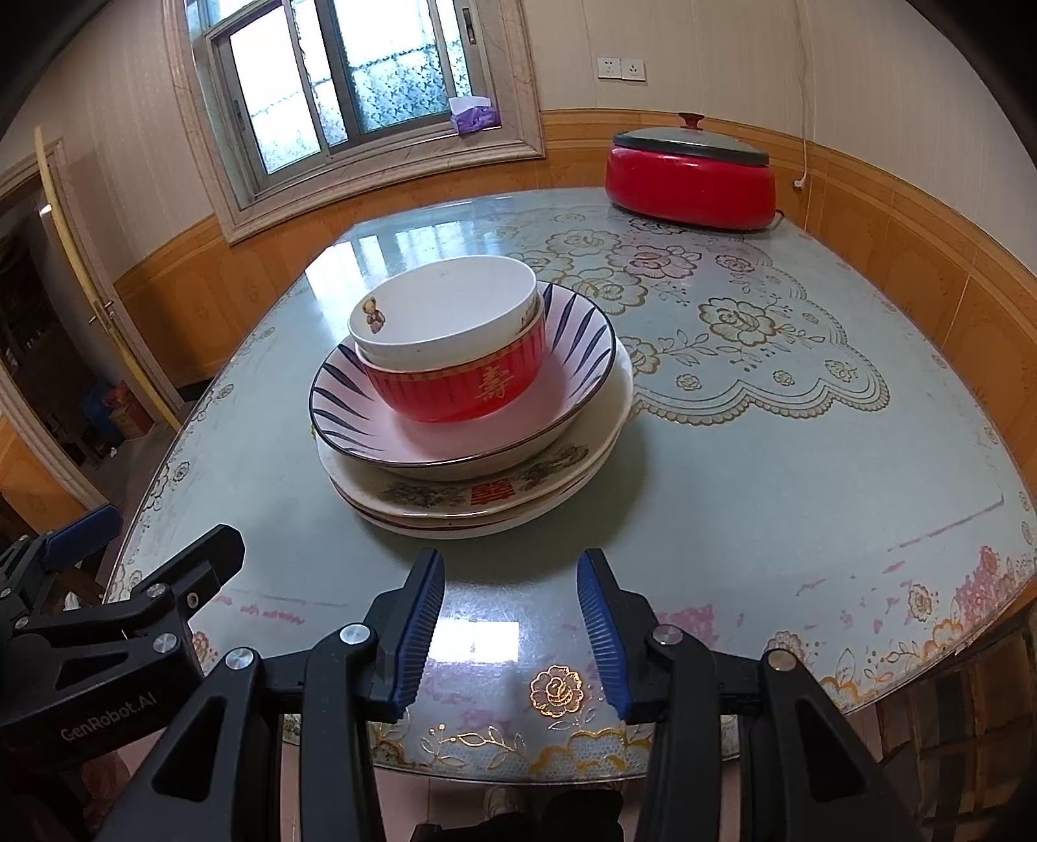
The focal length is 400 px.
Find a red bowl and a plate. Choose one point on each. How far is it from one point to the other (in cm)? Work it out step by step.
Red bowl: at (473, 390), depth ≈ 19.5 cm
Plate: at (354, 422), depth ≈ 21.9 cm
Difference across the image ≈ 7.3 cm
Depth difference = 21.9 - 19.5 = 2.4 cm
Straight-line distance = √(difference across the image² + depth difference²) = √(7.3² + 2.4²) = 7.7 cm
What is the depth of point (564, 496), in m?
0.190
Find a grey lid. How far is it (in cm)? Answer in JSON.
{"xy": [667, 138], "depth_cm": 43.4}
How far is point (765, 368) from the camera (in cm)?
28.3
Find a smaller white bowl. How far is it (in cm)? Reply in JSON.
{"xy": [441, 314], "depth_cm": 23.9}
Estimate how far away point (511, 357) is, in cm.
19.3
